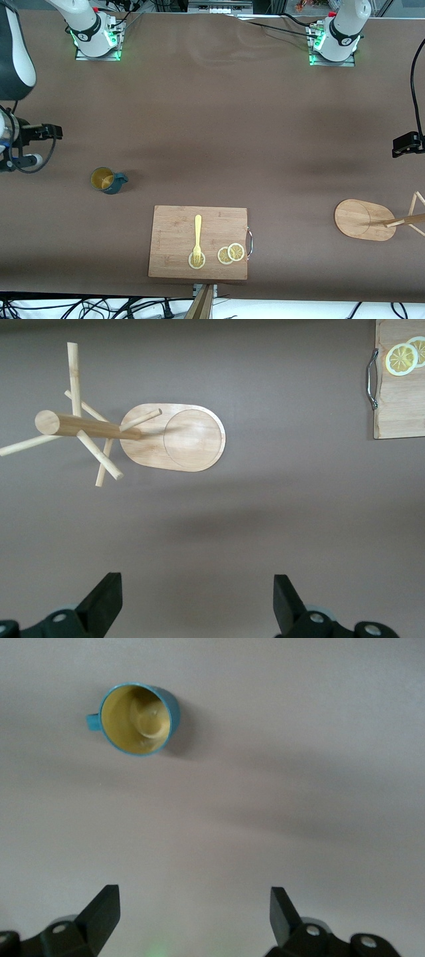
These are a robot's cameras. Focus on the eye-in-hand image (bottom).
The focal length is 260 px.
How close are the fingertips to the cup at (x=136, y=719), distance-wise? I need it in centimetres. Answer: The cup at (x=136, y=719) is 29.5 centimetres away.
